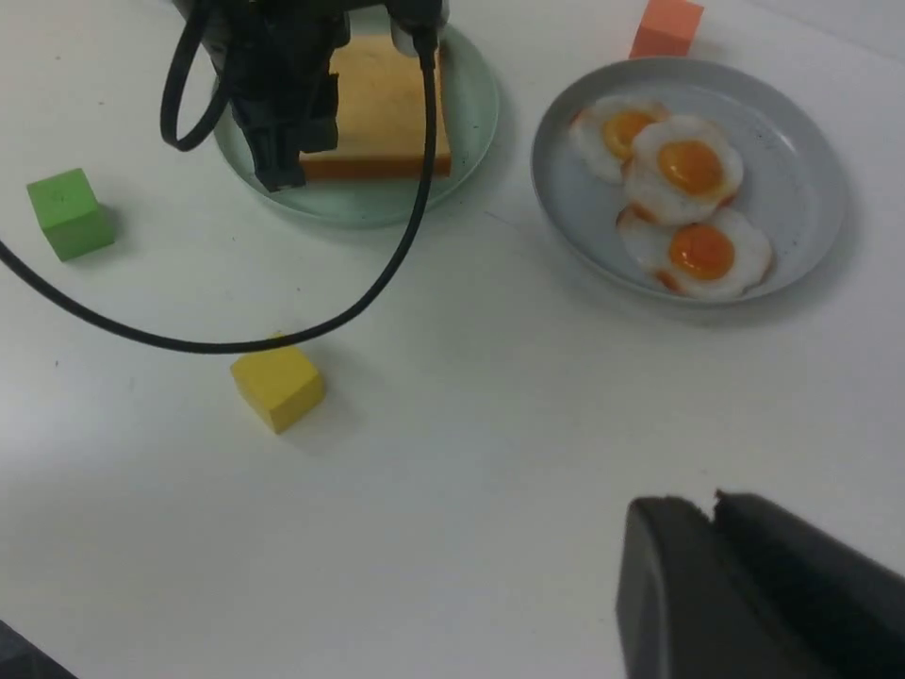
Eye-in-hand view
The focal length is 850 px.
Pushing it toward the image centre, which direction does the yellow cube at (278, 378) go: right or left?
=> Right
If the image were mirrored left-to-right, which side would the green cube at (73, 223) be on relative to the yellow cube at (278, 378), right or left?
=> Right
